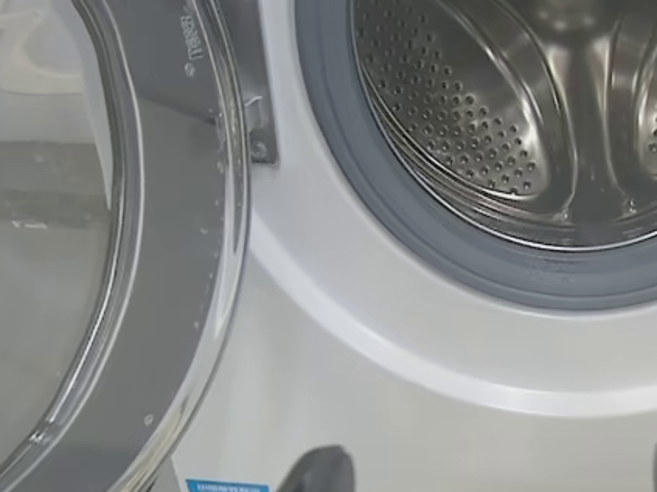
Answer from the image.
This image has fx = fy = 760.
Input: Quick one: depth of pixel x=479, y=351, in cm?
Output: 53.0 centimetres.
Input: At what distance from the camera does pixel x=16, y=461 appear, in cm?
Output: 33.9 centimetres.
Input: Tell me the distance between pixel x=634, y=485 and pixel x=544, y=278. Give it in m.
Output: 0.179 metres.
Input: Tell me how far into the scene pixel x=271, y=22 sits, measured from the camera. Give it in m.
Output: 0.466 metres.
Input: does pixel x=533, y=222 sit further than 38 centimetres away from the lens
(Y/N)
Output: Y.
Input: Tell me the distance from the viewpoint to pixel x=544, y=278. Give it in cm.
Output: 50.0 centimetres.
